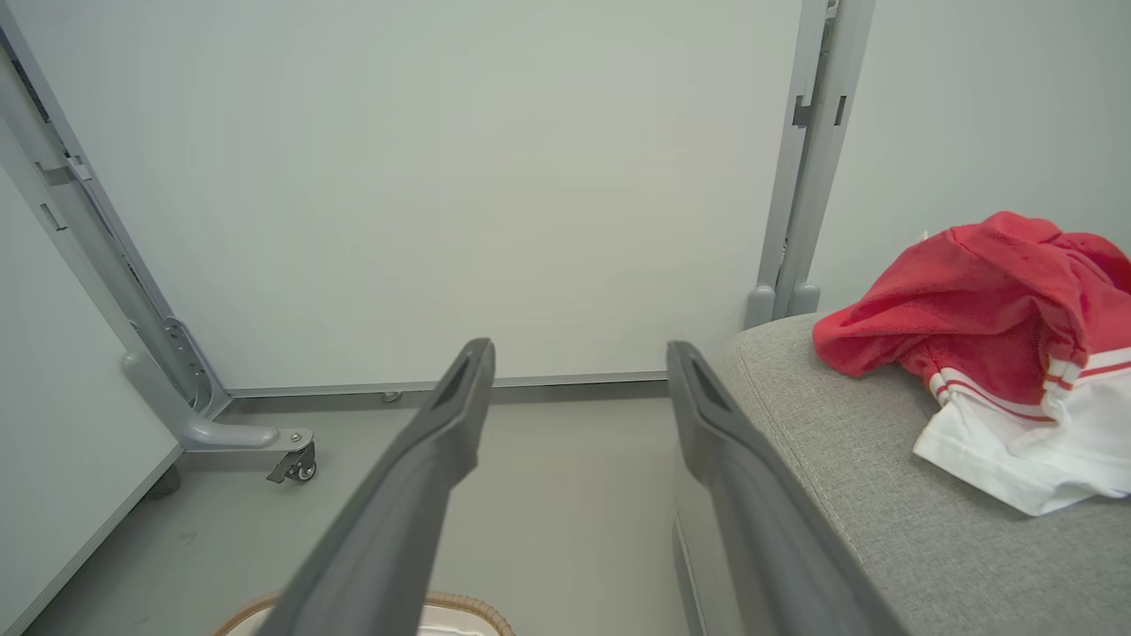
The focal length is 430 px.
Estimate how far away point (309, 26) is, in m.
0.495
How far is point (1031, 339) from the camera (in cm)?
23.3
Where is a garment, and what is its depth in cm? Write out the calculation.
Position in the image: (995, 310)
Opposite edges: (971, 225), (971, 483)
Size in pixels = 483 - 225 = 258 px
Actual size ≈ 13.8 cm
Distance from the camera = focal length · actual size / size in pixels = 430 · 13.8 / 258 = 23.0 cm
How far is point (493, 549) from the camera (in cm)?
57.9
